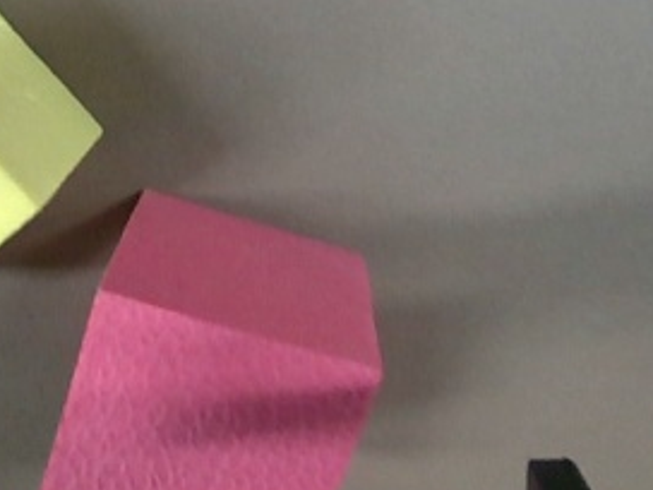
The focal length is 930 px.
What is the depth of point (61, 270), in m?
0.242
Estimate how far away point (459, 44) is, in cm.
22.6
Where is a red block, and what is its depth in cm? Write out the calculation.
Location: (214, 399)
Endpoints: (77, 360), (355, 446)
Size in the image = sqrt((355 - 77)^2 + (446 - 360)^2) = 291 px
Physical size: about 5.9 cm
Depth = focal length * physical size / size in the image = 930 * 5.9 / 291 = 18.9 cm
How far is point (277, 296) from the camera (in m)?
0.204
